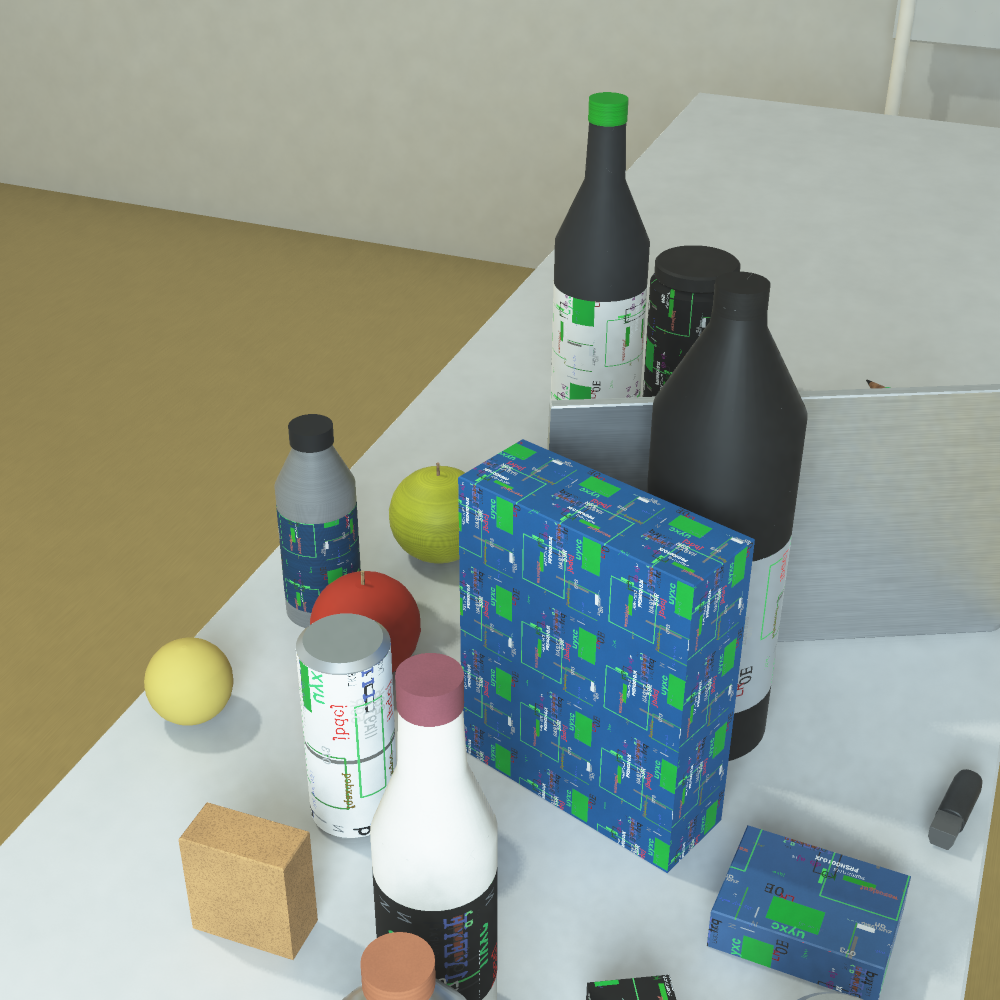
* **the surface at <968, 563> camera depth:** 985 millimeters.
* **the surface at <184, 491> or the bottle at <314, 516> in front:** The bottle at <314, 516>.
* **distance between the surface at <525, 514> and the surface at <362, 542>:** 356 millimeters.
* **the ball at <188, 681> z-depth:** 912 millimeters.
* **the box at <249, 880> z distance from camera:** 762 millimeters.
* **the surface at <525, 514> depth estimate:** 790 millimeters.
